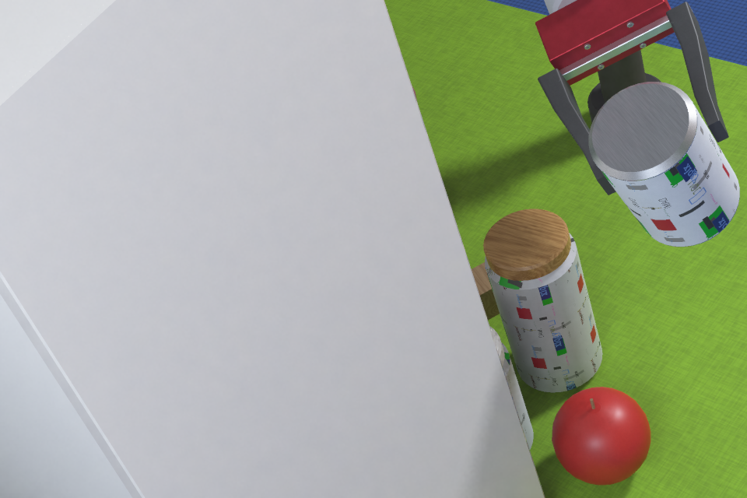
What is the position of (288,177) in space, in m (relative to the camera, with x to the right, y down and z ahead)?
(-0.044, -0.037, 0.771)

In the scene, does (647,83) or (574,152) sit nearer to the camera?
(647,83)

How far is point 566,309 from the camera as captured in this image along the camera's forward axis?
1.160 metres

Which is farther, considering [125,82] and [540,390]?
[540,390]

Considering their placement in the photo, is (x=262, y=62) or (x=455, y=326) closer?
(x=262, y=62)

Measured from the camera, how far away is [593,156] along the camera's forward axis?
0.977 m

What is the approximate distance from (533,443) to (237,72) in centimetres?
57.2

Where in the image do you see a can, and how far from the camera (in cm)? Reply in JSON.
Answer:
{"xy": [664, 163], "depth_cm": 94.6}

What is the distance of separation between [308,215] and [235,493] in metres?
0.157

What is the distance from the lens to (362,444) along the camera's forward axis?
0.893 meters

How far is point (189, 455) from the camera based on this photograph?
76.8 cm

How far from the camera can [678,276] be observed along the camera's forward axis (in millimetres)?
1283

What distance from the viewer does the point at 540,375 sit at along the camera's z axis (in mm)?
1210

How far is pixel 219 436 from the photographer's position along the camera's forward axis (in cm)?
78.3

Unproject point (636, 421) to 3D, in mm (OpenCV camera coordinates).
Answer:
(199, 130, 1116)

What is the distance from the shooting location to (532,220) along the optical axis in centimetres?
115.9

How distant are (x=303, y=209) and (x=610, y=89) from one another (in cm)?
67.0

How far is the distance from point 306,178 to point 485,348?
246mm
